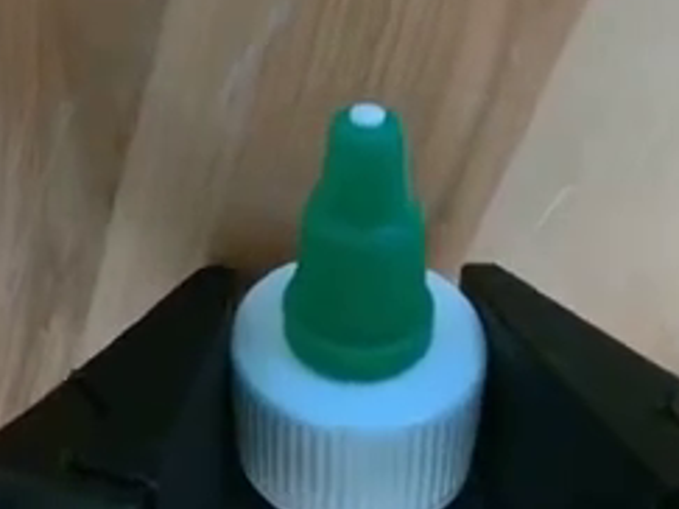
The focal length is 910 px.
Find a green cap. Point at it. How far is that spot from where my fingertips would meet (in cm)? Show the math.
Where the fingertips would meet: pixel (357, 312), depth ≈ 11.0 cm
Green cap: pixel (359, 289), depth ≈ 8.4 cm
Forward = object depth - fingertip depth = 8.4 - 11.0 = -2.6 cm
Right of the fingertips ≈ -0.2 cm
Down from the fingertips ≈ -0.6 cm
Straight-line distance = √(forward² + right² + down²) = √((-2.6)² + (-0.2)² + (-0.6)²) = 2.7 cm
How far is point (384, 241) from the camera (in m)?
0.083
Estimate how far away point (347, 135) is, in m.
0.081
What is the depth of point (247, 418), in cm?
9.0
